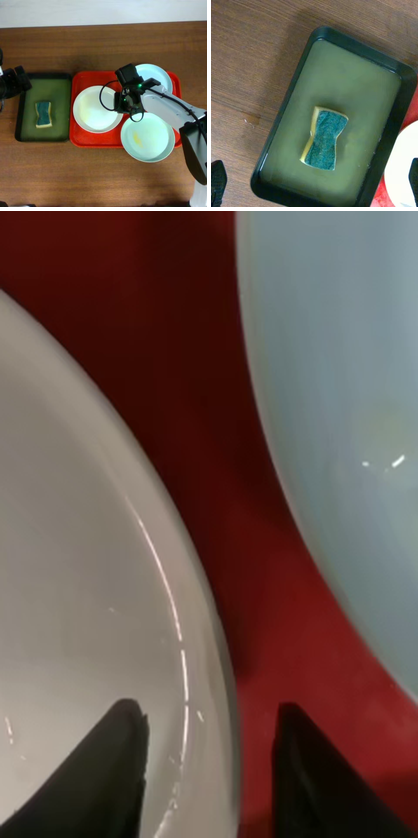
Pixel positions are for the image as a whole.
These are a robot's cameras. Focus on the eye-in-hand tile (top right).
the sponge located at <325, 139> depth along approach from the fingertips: 16.5cm.
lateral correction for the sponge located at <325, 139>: Right: 1.1cm.
